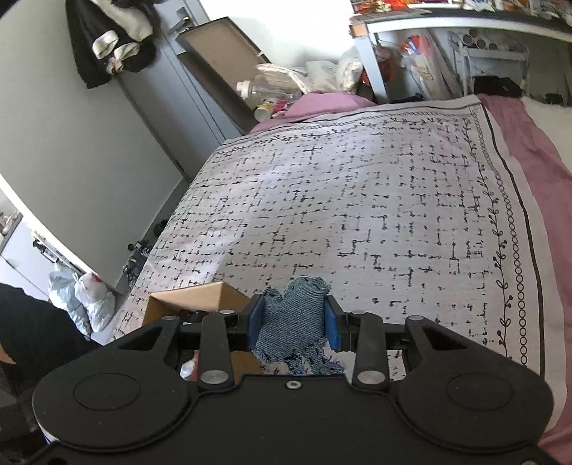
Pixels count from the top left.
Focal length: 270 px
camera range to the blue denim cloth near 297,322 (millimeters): 130
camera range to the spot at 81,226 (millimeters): 1092
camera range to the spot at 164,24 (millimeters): 880
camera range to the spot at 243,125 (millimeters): 865
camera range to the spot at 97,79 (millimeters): 962
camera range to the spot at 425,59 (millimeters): 680
